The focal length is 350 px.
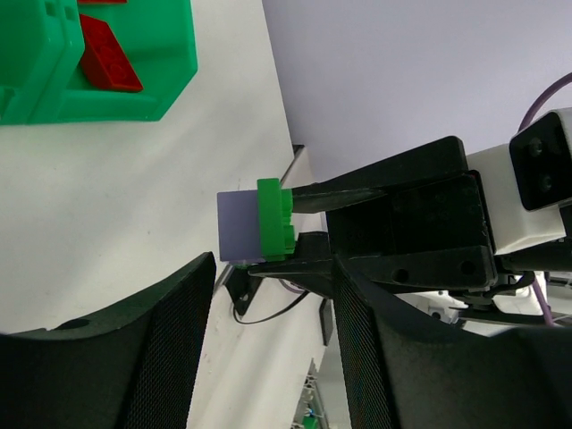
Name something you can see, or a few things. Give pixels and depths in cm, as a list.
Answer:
- lavender brick [237,224]: 14.9 cm

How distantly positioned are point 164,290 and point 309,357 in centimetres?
88.4

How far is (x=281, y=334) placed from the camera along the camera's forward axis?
71.6cm

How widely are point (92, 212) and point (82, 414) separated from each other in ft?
0.89

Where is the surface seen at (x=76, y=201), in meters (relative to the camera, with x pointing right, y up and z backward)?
(-0.170, 0.012, -0.282)

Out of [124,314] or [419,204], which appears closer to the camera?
[124,314]

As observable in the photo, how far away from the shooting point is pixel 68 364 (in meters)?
0.05

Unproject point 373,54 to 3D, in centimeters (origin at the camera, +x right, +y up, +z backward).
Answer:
(14.9, 27.3, -58.6)

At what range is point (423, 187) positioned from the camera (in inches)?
7.78

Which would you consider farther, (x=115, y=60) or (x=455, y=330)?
(x=115, y=60)

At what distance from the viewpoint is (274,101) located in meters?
0.62

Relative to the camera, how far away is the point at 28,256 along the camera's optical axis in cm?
25.0

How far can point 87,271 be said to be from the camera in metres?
0.29

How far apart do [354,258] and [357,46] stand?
0.51 metres

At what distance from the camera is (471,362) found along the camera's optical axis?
43mm

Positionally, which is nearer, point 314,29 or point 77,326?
point 77,326

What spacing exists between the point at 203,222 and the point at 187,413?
13.50 inches

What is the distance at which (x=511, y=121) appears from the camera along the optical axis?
583 millimetres
